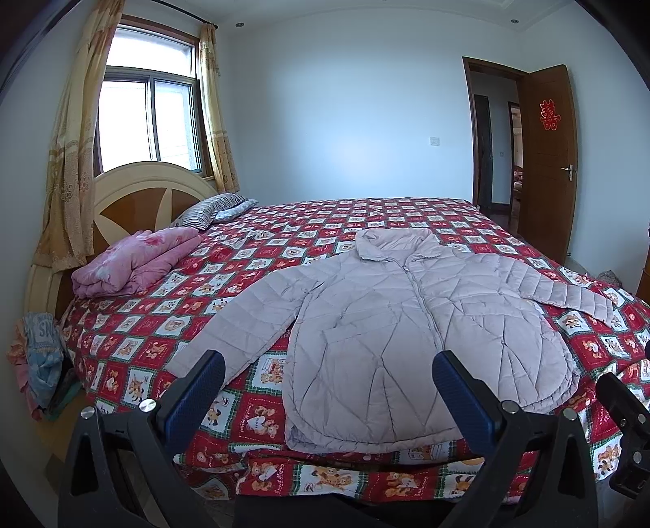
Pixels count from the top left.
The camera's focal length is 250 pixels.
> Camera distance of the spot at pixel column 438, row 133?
203.0 centimeters
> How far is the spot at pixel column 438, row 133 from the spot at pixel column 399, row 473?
269.1 centimeters
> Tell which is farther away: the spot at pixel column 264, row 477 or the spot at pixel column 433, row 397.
the spot at pixel column 433, row 397
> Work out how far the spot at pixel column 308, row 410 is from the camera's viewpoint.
31.1 centimeters
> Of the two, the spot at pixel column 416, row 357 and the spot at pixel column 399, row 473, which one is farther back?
the spot at pixel column 416, row 357
